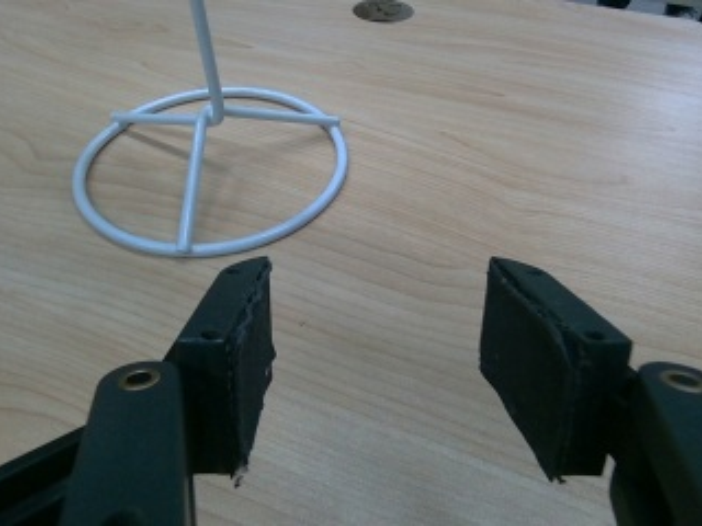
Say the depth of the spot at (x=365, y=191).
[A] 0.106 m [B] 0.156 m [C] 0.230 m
C
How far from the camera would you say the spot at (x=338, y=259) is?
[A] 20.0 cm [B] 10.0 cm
A
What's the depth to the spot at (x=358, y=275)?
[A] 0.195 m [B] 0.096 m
A
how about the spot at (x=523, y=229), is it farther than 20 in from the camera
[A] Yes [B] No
B
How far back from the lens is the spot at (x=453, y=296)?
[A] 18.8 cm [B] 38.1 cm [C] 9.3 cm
A
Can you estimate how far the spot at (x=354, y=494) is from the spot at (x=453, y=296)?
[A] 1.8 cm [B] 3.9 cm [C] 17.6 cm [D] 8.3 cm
D
